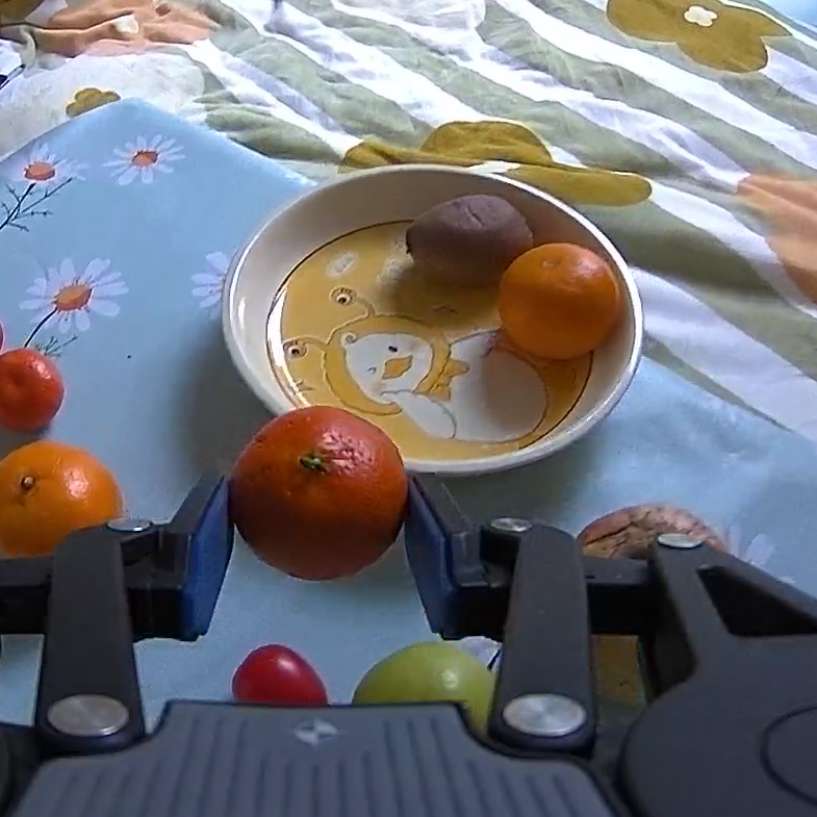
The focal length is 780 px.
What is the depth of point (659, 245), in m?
0.66
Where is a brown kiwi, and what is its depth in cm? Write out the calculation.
Position in the image: (468, 237)
Edges: (432, 278), (504, 199)
Size in the image = sqrt((504 - 432)**2 + (278 - 199)**2) = 107 px
Actual size ~ 5.6 cm
Depth = focal length * actual size / size in the image = 780 * 5.6 / 107 = 40.8 cm
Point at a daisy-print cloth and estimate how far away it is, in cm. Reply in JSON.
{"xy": [117, 209], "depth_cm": 46.3}
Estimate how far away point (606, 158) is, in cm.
78.0
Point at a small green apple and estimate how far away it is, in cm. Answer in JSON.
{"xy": [424, 678], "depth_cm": 22.4}
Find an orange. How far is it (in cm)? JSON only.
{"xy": [559, 300], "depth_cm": 33.4}
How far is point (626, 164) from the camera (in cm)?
77.8
